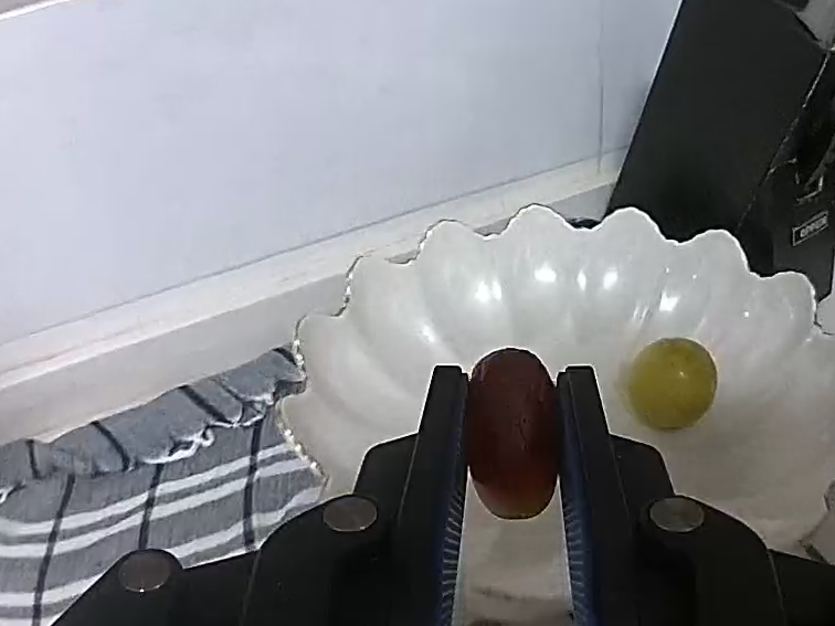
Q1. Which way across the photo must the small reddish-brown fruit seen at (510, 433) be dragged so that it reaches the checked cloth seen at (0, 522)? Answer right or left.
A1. left

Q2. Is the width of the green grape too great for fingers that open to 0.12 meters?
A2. nope

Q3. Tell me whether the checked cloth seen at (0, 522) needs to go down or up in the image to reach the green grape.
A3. up

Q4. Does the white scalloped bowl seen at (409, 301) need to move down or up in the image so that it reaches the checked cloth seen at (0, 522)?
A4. down

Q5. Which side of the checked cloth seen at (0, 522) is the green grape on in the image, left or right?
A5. right

